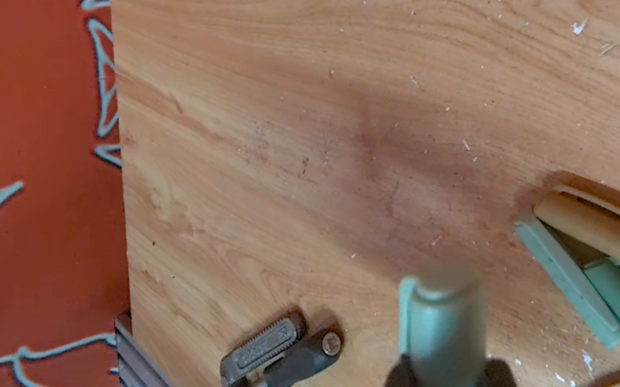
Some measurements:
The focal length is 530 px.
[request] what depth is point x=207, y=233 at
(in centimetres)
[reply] The depth is 46.2 cm.
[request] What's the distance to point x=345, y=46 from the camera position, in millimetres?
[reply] Depth: 284 mm.
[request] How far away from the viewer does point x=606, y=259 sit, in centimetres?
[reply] 19.0 cm, roughly.
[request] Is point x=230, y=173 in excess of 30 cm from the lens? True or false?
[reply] True.
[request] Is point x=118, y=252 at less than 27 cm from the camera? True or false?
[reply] False.
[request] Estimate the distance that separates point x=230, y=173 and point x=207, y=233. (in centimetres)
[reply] The distance is about 6.8 cm.
